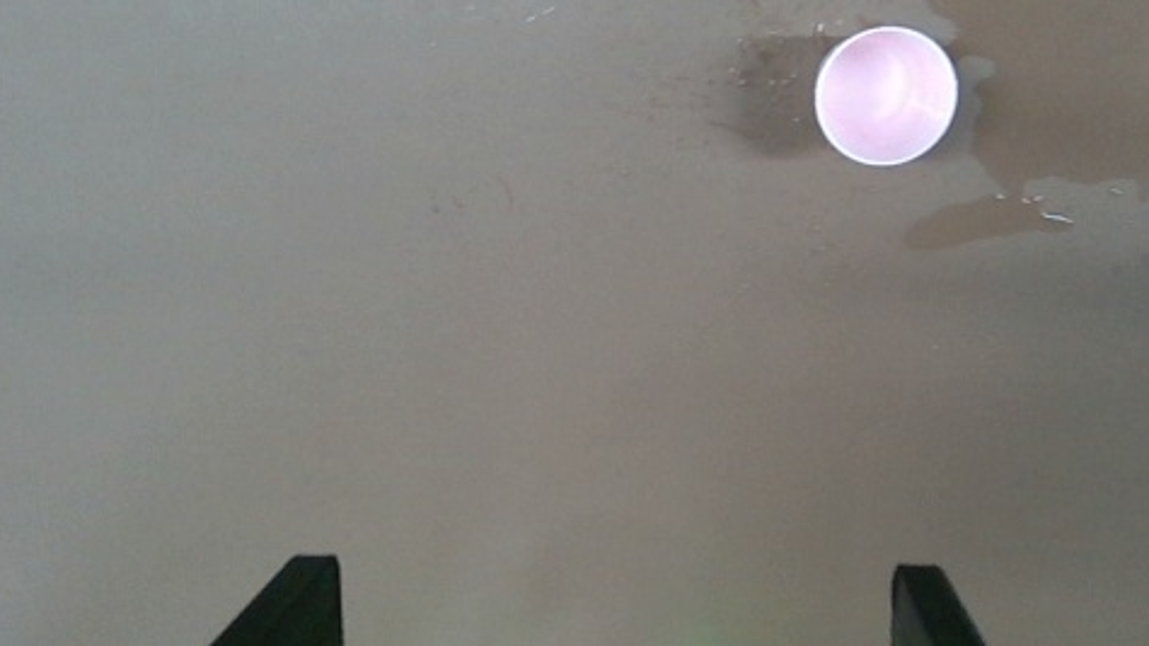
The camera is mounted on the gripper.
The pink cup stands 7.2 cm high.
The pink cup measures 7.7 cm across.
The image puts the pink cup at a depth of 55.5 cm.
